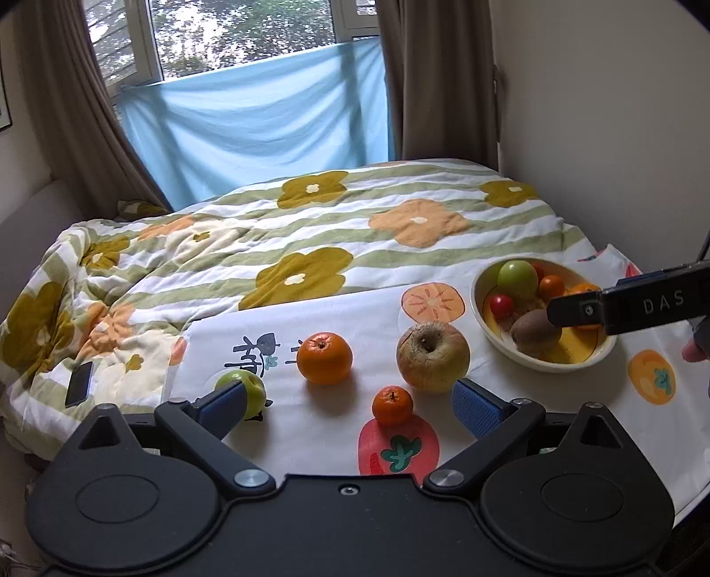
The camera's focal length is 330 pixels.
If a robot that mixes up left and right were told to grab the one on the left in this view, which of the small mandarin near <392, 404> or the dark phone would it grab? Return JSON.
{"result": "the small mandarin"}
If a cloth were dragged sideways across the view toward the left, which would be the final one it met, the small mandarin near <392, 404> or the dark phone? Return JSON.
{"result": "the dark phone"}
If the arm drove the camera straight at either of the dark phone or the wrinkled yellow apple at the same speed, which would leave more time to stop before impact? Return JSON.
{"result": "the dark phone"}
